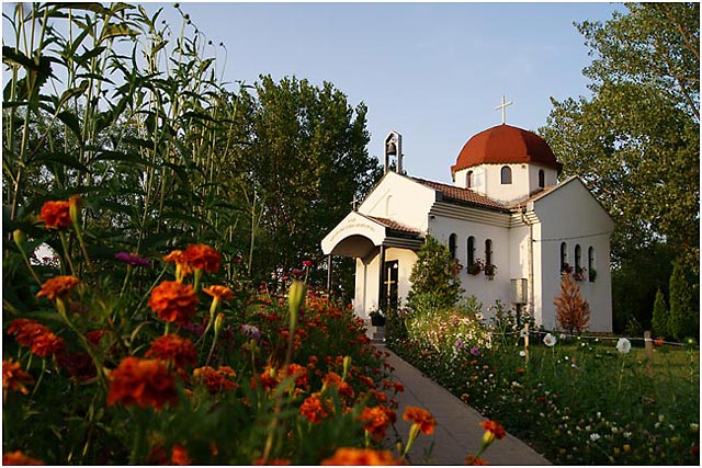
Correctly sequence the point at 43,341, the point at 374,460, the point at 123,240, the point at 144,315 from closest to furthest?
the point at 374,460
the point at 43,341
the point at 144,315
the point at 123,240

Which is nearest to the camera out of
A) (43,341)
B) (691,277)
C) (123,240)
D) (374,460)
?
(374,460)

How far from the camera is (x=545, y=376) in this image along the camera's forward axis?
18.9 feet

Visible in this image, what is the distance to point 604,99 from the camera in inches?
707

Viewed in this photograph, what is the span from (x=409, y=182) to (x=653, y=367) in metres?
11.1

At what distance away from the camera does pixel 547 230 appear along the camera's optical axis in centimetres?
1641

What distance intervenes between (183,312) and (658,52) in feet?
65.4

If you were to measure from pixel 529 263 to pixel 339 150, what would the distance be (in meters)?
11.4

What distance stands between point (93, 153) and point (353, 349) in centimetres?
350

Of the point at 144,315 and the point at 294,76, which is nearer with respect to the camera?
the point at 144,315

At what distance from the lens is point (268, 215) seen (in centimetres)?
2403

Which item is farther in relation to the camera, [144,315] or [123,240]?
[123,240]

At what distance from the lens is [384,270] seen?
1557 cm

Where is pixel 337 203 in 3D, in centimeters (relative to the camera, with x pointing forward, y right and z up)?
(2452, -57, 127)

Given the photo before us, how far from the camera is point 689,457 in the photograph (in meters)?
3.77

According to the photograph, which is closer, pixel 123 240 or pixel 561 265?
pixel 123 240

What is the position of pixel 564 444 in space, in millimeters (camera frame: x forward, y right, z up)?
(4398, 1587, -1567)

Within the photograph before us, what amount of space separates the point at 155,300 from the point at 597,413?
406cm

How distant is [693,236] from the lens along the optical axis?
17.1 metres

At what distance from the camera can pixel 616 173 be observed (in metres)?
18.8

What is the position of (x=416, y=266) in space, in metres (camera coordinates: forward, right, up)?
(14.89, 1.64, -0.83)

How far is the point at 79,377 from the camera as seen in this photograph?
200 centimetres

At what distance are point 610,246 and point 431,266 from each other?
881 cm
